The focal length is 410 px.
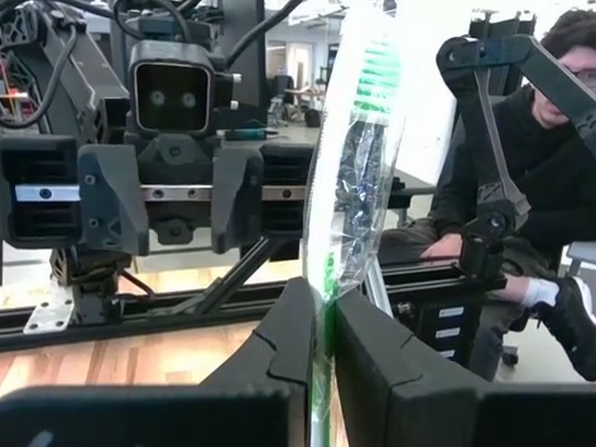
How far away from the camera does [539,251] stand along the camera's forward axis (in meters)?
1.276

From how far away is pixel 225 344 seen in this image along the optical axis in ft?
1.718

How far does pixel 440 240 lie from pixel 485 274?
1.859ft

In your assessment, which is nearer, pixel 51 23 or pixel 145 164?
pixel 145 164

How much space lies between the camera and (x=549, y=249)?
1.266 m

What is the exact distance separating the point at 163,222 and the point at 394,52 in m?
0.190

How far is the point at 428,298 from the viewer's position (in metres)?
0.657

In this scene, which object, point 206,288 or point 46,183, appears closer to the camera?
point 46,183

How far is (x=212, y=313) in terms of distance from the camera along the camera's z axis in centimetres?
56.0

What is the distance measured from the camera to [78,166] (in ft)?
0.671

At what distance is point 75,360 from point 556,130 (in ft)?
4.228

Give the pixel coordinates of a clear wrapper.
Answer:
(352, 162)

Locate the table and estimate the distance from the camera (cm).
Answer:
(159, 364), 48.1 cm

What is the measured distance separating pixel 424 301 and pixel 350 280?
60.1cm

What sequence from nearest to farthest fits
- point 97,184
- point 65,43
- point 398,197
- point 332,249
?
point 332,249 < point 97,184 < point 65,43 < point 398,197

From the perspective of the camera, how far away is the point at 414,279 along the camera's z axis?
0.679 metres

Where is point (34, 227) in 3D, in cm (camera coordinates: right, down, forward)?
(-15.0, 0.3, 22.5)

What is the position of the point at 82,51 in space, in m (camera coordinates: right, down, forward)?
(-0.201, -0.161, 0.373)

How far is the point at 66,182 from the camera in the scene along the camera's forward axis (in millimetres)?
225
